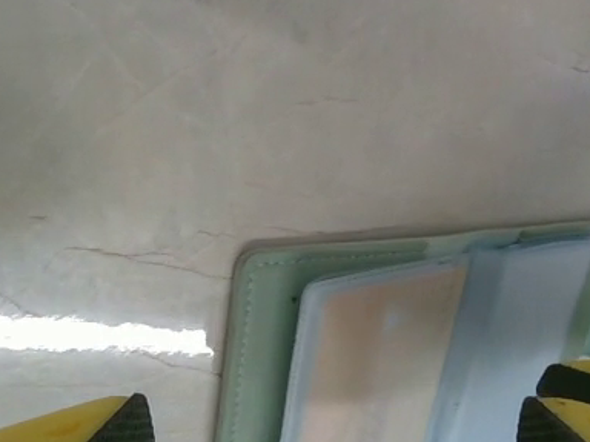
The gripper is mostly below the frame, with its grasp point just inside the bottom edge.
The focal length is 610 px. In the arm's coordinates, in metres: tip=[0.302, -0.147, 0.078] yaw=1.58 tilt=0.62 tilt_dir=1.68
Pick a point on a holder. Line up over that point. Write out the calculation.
Holder: pixel (417, 384)
Going straight down, the gripper lands at: (182, 274)
Offset right in the image ~ 0.066 m
Offset up in the image ~ -0.058 m
Image right, in the arm's axes = (cos(yaw), sin(yaw)) = (cos(1.58), sin(1.58)) = (-0.009, 1.000)
Image up, in the arm's axes = (-sin(yaw), cos(yaw)) = (-1.000, -0.009)
Move = offset right * image right + offset up * image up = 0.066 * (-0.009, 1.000) + (-0.058) * (-1.000, -0.009) = (0.057, 0.067) m
Target = tip + move = (0.302, -0.147) + (0.057, 0.067) = (0.359, -0.080) m
Length of the move = sqrt(0.057**2 + 0.067**2) = 0.088 m
Already lined up (within 0.02 m)? 0.088 >= 0.02, so no
